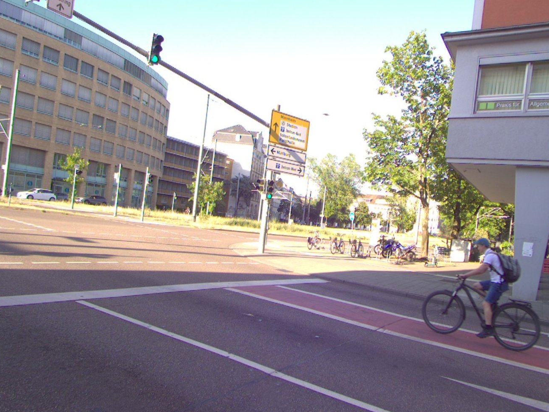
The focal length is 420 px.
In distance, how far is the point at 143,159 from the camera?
81506 millimetres

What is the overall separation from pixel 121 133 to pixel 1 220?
202ft

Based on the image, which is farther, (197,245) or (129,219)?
(129,219)

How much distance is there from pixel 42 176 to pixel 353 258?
185 feet

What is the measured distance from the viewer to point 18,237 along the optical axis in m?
12.7

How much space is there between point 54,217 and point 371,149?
1881cm

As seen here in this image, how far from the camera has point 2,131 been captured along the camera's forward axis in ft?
193

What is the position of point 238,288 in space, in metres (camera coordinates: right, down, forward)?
(-0.74, 1.69, 8.91)

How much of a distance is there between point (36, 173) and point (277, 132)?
56.2m

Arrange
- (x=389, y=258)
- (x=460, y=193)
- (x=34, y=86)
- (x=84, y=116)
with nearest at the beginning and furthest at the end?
(x=389, y=258), (x=460, y=193), (x=34, y=86), (x=84, y=116)

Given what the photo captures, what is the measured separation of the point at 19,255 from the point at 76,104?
63.8 meters

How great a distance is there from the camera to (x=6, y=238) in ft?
39.1

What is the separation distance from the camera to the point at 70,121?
65821mm

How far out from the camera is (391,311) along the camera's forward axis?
870 centimetres

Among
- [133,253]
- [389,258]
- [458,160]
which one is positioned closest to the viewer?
[133,253]

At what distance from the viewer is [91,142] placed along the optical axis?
6928cm

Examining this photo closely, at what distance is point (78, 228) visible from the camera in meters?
18.3

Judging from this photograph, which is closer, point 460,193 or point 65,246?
point 65,246

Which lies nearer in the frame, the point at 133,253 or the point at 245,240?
the point at 133,253

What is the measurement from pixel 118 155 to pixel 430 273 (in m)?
66.6

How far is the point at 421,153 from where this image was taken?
26297 mm

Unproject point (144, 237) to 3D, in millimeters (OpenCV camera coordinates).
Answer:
(-5540, 1327, 18359)

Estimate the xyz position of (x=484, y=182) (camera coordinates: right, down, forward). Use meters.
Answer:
(8.89, -0.94, 17.05)
